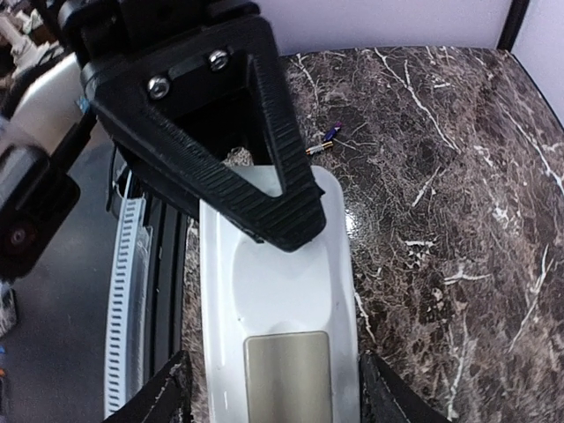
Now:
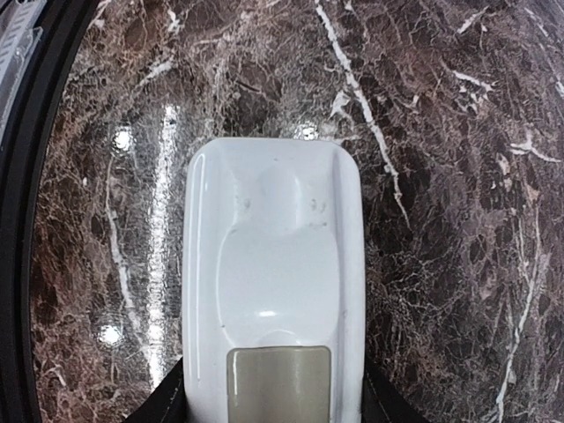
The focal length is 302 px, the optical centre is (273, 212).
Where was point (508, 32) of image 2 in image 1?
[454, 184]
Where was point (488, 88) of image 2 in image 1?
[430, 244]
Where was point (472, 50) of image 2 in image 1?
[421, 218]
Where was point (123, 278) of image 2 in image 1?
hidden
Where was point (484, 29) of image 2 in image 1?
[433, 192]
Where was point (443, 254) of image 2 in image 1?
[395, 352]
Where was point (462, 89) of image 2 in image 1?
[410, 253]
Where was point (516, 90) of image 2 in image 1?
[454, 235]
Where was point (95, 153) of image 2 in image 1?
hidden
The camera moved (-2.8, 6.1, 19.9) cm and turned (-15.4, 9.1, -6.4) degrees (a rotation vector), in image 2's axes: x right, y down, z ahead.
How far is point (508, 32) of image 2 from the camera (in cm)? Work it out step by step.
Match in image 1: (454, 184)
Lens distortion: too large to triangulate
Depth by eye ≈ 20.2 cm
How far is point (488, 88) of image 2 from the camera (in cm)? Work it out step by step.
Match in image 1: (430, 244)
Lens distortion: too large to triangulate
Depth by eye ≈ 18.6 cm
